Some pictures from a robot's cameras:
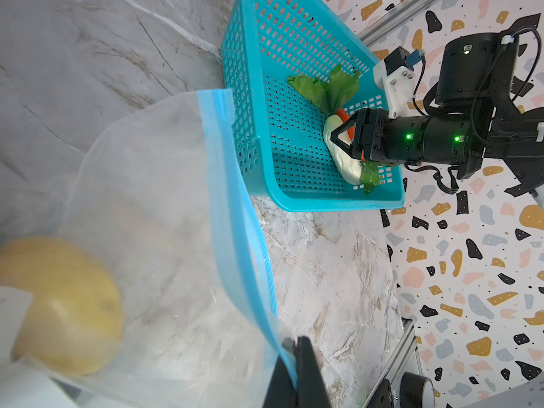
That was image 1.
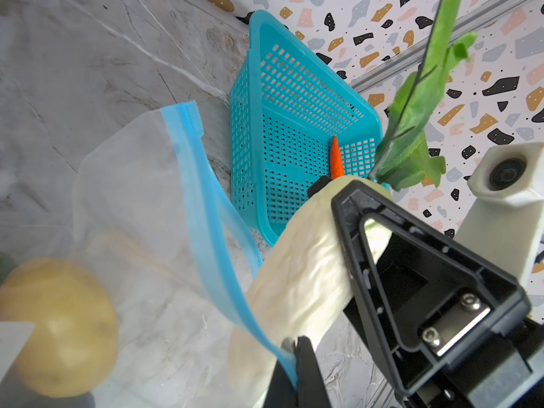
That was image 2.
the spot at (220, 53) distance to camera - 377 mm
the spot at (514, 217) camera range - 119 mm
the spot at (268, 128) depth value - 418 mm
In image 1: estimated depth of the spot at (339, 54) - 404 mm
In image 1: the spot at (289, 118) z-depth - 408 mm
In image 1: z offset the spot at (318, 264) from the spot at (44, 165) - 200 mm
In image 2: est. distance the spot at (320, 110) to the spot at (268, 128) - 113 mm
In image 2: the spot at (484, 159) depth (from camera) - 143 mm
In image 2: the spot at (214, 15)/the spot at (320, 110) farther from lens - the spot at (320, 110)
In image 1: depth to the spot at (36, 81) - 212 mm
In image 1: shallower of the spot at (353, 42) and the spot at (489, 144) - the spot at (489, 144)
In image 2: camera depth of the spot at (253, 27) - 282 mm
